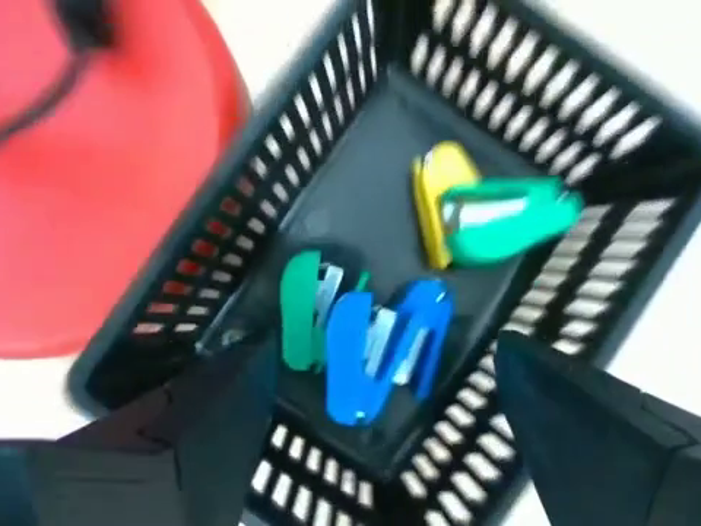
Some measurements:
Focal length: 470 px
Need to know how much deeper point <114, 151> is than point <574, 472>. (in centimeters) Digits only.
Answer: 6.4
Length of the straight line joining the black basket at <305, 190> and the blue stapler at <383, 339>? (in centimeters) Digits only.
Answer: 6.0
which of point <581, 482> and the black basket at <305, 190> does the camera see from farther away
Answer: black basket at <305, 190>
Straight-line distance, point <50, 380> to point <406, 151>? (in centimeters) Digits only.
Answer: 15.1
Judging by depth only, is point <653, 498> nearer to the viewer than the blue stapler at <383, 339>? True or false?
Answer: True
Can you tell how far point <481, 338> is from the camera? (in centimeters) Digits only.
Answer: 16.7
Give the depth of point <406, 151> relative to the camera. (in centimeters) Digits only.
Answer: 17.2
